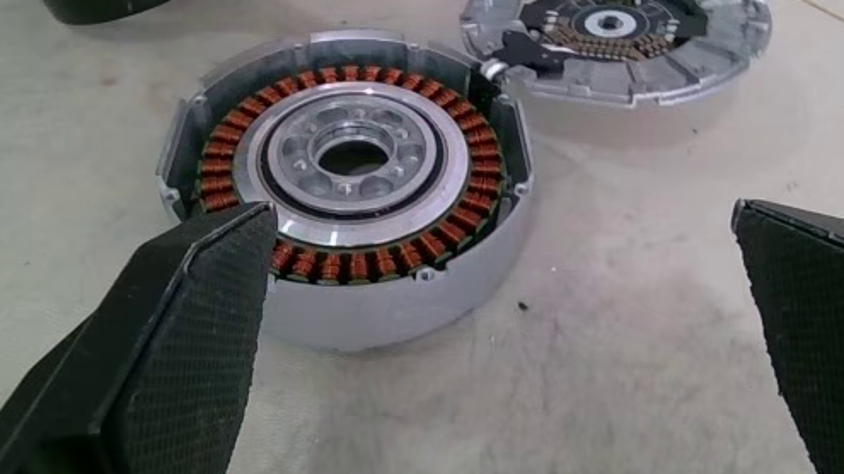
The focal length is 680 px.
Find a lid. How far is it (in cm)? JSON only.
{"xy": [628, 26], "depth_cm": 20.0}
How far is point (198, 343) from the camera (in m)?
0.072
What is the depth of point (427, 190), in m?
0.158
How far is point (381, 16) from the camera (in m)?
0.242
